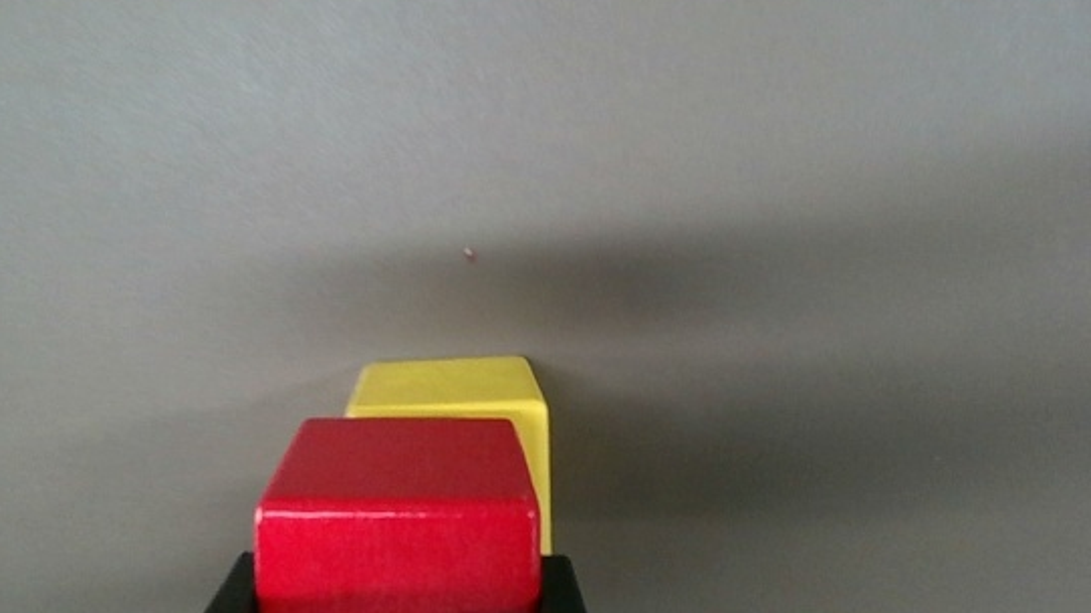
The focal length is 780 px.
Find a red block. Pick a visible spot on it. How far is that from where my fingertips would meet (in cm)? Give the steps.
Where the fingertips would meet: pixel (402, 596), depth ≈ 16.4 cm
Red block: pixel (398, 525), depth ≈ 13.8 cm
Ahead = object depth − fingertip depth = 13.8 − 16.4 = -2.6 cm
Right of the fingertips ≈ 0.1 cm
Down from the fingertips ≈ -2.3 cm
Total distance = √(ahead² + right² + down²) = √((-2.6)² + 0.1² + (-2.3)²) = 3.5 cm
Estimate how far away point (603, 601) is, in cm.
25.3
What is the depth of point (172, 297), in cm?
23.5
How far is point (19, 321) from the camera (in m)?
0.236
